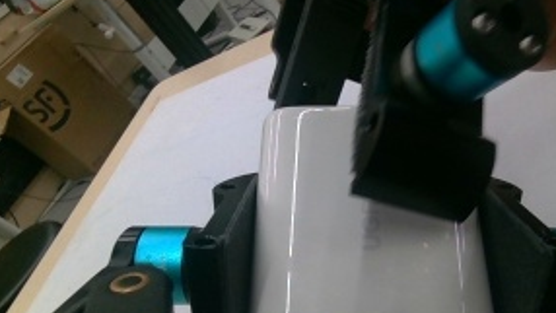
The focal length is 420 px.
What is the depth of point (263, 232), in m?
0.091
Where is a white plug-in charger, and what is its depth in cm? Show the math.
Position in the image: (372, 275)
Edges: (257, 224), (477, 224)
Size in the image = 477 − 257 = 220 px
Real size ≈ 4.8 cm
Depth = focal length × real size / size in the image = 420 × 4.8 / 220 = 9.2 cm
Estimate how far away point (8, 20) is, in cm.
213.8
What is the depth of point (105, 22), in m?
2.281
